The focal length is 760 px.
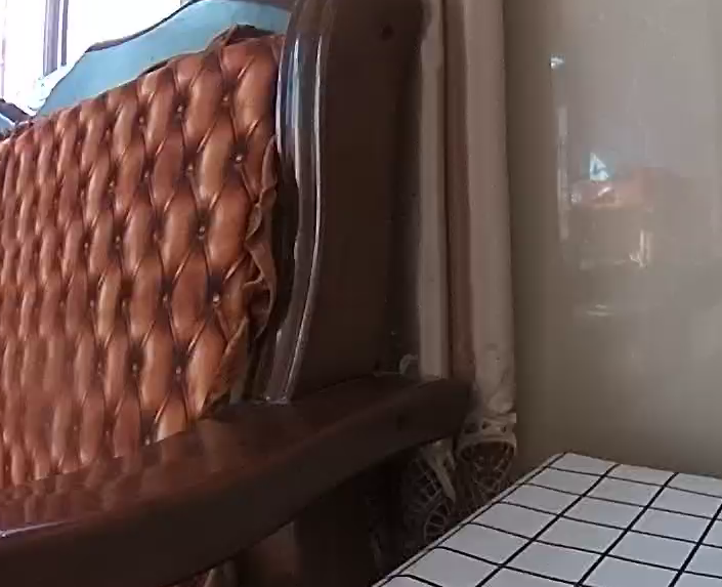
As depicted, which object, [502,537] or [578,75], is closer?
[502,537]

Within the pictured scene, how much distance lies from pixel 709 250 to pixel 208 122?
0.405m

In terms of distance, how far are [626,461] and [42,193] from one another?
0.645 meters

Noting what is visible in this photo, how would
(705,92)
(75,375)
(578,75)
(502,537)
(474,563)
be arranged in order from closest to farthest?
(474,563) → (502,537) → (705,92) → (578,75) → (75,375)

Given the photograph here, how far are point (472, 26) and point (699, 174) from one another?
0.219 m

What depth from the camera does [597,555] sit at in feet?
1.358

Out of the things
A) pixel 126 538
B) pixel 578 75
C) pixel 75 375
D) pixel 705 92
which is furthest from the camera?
pixel 75 375

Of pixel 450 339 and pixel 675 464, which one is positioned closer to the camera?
pixel 675 464

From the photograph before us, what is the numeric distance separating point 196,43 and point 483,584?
1.791ft

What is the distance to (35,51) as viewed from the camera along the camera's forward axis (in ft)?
4.409

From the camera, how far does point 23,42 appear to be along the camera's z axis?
1632 mm

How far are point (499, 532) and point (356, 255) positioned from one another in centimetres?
23.2

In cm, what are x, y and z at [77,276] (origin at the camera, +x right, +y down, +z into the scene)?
(-26.6, -2.6, 68.5)

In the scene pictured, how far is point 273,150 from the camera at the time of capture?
56.1cm

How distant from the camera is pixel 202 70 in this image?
0.623 meters

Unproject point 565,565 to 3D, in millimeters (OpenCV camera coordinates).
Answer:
(115, 155, 406)

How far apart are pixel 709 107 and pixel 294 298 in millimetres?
343

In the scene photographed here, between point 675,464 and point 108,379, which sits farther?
point 108,379

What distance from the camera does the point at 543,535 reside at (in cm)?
44.7

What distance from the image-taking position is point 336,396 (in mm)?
530

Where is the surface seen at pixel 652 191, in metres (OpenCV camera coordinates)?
(0.225, -0.087, 0.573)

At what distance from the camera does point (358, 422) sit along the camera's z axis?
0.487 meters

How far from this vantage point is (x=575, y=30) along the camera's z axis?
600 mm
